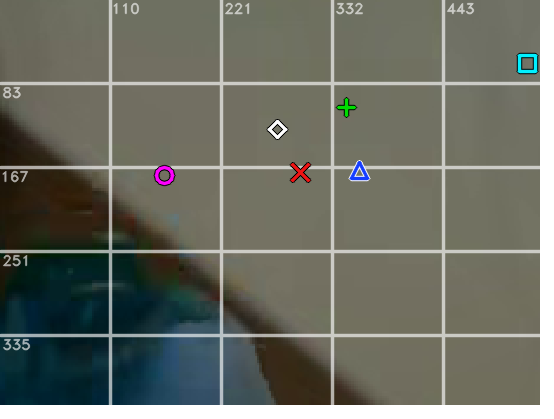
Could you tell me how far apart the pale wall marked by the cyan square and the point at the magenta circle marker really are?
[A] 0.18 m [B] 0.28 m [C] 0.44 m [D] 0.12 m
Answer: D
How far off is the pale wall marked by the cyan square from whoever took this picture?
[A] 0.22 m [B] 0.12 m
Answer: A
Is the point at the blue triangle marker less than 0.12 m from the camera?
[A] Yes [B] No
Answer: B
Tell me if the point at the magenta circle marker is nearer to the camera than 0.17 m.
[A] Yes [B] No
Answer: B
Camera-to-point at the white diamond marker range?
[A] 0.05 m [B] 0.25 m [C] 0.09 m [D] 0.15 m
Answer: B
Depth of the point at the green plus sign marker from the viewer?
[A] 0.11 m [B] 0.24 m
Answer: B
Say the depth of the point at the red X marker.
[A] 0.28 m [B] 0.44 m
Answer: A
